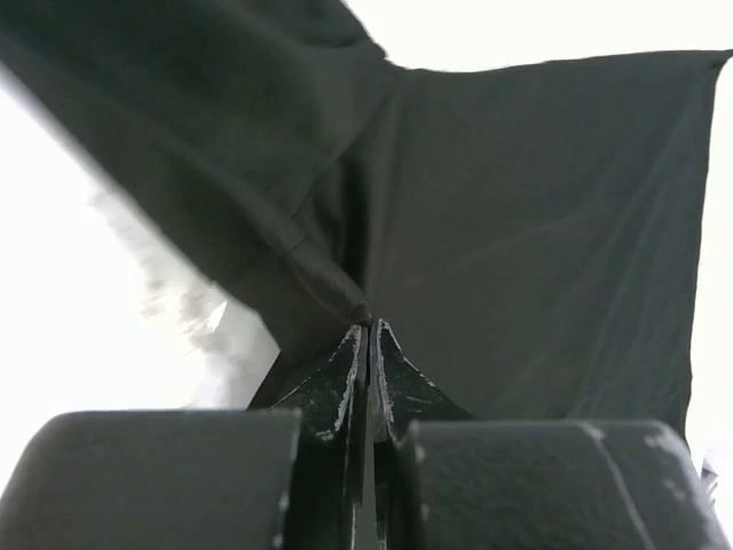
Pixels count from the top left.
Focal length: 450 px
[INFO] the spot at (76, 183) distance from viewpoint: 142 millimeters
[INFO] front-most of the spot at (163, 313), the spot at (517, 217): the spot at (163, 313)
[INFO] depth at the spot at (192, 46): 154 millimeters
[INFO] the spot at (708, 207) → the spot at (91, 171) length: 528 millimeters
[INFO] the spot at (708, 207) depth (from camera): 448 millimeters
